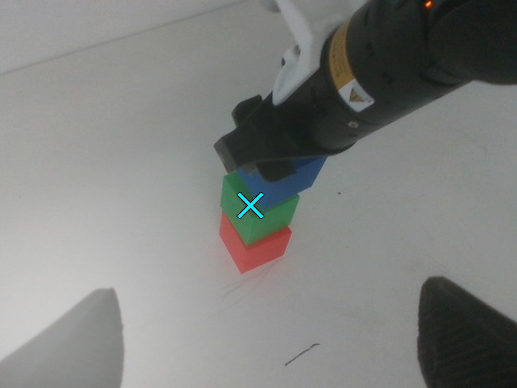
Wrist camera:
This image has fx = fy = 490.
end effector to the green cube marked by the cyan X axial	11.6 inches
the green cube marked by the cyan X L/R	Left
